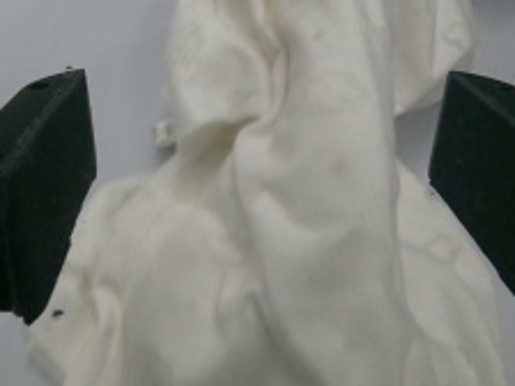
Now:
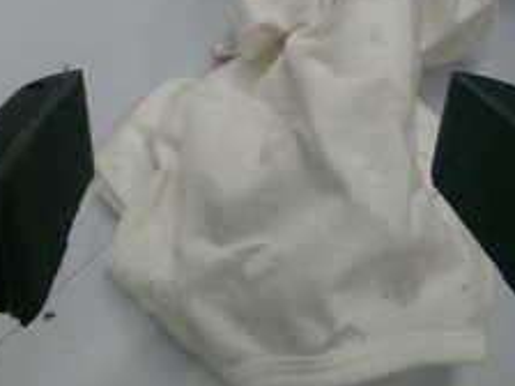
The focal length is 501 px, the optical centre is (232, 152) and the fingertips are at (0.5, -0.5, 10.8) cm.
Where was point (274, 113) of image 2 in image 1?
[229, 242]
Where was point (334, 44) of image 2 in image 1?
[291, 150]
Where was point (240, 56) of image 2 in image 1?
[183, 153]
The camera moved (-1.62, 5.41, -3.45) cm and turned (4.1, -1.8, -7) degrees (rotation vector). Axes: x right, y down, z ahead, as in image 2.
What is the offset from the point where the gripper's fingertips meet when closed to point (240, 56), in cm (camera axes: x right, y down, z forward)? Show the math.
In image 1: (183, 153)
Lens distortion: small
Corrected for the turn = (183, 153) rotated by (-4.1, 1.8, 7) degrees = (197, 184)
Shift in y = 184 - 56 = 128 px
Pixels from centre = 184 - 152 = 32 px
Depth = (focal length * move down - pixels from centre * move ahead) / shift = (501 * 5.41 - 32 * (-3.45)) / 128 = (2710.41 - (-110.4)) / 128 = 2820.81 / 128 = 22.0 cm
Right of the camera = (x - centre x) * depth / focal length = (240 - 232) * 22.0 / 501 = 0.4 cm
Down from the camera = (y - centre y) * depth / focal length = (56 - 152) * 22.0 / 501 = -4.2 cm
Offset = (right, down, depth) - fingertips = (0.4, -4.2, 22.0) - (0.5, -0.5, 10.8) = (-0.1, -3.7, 11.2) cm
Is that point where the fingertips would close? no
